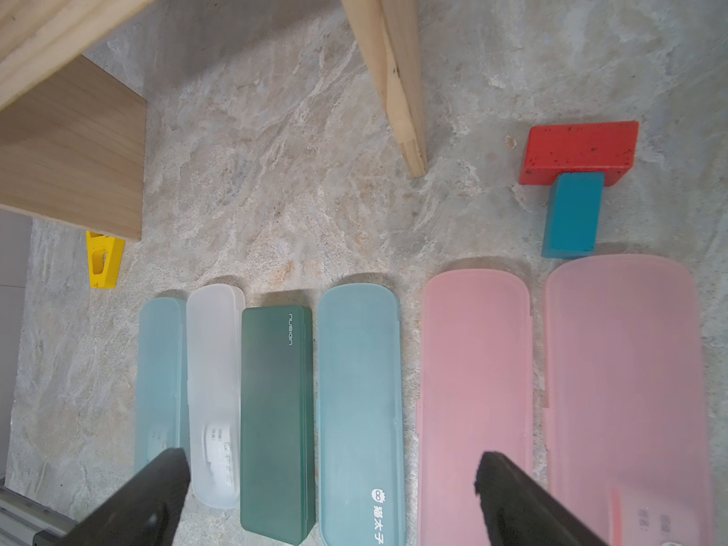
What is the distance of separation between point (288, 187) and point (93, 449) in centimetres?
45.0

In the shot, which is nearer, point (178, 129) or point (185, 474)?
point (185, 474)

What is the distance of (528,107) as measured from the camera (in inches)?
10.34

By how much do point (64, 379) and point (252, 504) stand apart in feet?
1.329

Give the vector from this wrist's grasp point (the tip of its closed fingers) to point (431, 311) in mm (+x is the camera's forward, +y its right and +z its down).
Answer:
(166, 63, -24)

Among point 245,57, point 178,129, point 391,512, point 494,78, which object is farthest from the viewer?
point 178,129

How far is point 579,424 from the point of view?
0.220m

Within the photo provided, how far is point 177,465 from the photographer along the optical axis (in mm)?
76

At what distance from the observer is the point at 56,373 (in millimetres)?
440

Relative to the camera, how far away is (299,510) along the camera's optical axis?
0.260 metres

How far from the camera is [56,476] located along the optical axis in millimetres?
415

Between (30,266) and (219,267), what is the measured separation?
46.8 cm

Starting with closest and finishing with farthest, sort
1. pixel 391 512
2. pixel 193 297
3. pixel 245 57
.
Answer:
pixel 391 512 → pixel 193 297 → pixel 245 57

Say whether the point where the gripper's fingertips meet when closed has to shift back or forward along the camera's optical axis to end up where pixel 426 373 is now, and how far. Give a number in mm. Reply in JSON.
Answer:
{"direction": "forward", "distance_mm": 167}

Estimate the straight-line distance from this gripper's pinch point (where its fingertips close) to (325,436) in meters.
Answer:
0.198

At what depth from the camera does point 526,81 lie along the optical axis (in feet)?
0.870

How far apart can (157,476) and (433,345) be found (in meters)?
0.218

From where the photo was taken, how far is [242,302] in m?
0.331

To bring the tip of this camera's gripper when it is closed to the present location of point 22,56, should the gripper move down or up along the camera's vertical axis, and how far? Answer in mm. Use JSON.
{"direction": "up", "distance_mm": 152}

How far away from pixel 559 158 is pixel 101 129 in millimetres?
498

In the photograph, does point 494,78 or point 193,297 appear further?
point 193,297

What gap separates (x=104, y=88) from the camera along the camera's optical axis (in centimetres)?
37.2

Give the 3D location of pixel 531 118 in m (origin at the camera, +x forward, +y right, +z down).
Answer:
(0.261, 0.129, -0.112)

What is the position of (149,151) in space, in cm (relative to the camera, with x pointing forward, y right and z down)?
(41.6, -31.0, -16.3)

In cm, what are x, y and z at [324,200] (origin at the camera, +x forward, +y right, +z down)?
(31.3, -4.3, -6.8)

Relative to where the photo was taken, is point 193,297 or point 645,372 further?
point 193,297

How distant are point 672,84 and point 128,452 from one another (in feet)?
2.106
